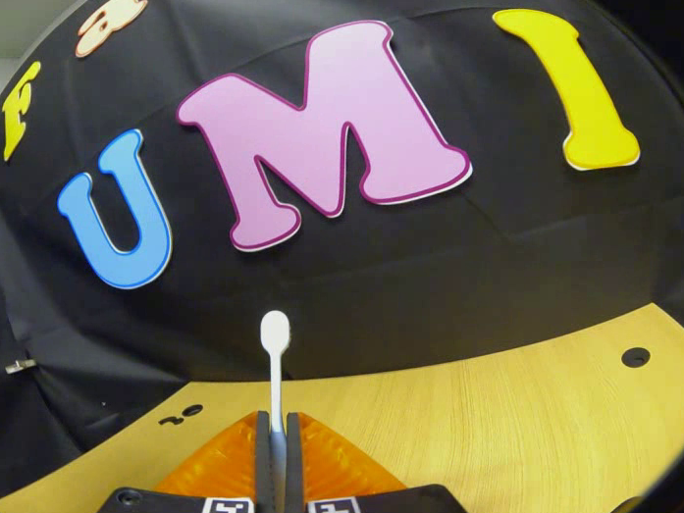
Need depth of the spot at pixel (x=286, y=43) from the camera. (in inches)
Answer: The spot at pixel (x=286, y=43) appears at a camera distance of 14.1 in.
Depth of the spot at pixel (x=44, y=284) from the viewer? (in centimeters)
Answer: The range from the camera to the spot at pixel (x=44, y=284) is 61.7 cm.
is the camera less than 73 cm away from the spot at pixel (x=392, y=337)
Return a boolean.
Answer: True
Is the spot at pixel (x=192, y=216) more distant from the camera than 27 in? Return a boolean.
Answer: False
